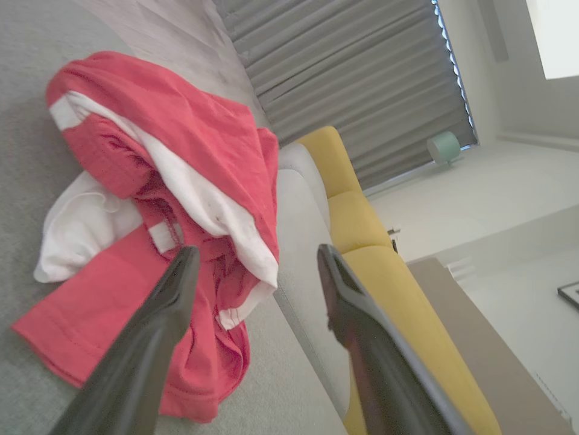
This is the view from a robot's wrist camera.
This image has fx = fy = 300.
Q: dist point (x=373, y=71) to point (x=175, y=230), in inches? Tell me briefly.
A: Straight-line distance, point (x=373, y=71) to point (x=175, y=230): 146.3 inches.
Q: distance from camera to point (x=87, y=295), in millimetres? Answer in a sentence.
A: In camera coordinates, point (x=87, y=295) has a depth of 138 millimetres.
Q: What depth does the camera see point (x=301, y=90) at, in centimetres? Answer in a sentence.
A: From where the picture was taken, point (x=301, y=90) is about 348.4 centimetres away.
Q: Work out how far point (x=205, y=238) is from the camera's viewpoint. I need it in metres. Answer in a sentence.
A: Along the camera's viewing axis, point (x=205, y=238) is 0.201 metres out.
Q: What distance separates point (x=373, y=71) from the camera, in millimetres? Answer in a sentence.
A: The camera sees point (x=373, y=71) at a depth of 3399 millimetres.
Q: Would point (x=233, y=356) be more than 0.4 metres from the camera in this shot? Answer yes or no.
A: No
